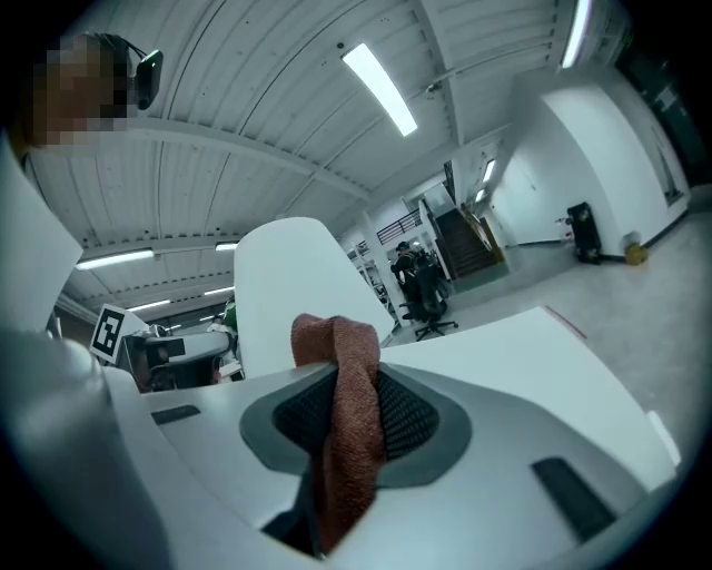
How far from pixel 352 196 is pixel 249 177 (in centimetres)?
202.2

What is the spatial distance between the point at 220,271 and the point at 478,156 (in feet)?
22.657

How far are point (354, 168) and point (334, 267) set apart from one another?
2907 mm

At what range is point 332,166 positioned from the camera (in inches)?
88.46

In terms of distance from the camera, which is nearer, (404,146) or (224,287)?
(404,146)

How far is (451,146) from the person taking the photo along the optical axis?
229.6 cm

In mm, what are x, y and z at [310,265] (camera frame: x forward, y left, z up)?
(177, 50, 16)

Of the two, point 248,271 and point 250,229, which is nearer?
point 248,271

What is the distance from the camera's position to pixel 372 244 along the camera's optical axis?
348.6cm

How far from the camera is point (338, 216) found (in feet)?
12.614

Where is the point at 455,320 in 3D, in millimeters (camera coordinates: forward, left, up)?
(2362, -1528, -624)

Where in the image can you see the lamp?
(292, 290)

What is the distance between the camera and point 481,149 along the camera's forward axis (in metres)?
2.576

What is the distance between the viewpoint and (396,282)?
338.9 centimetres

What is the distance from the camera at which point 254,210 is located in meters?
2.450

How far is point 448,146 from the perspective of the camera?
2.315 m

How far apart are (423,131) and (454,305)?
3043mm

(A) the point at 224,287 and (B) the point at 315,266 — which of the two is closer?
(B) the point at 315,266

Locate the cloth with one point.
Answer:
[355,423]
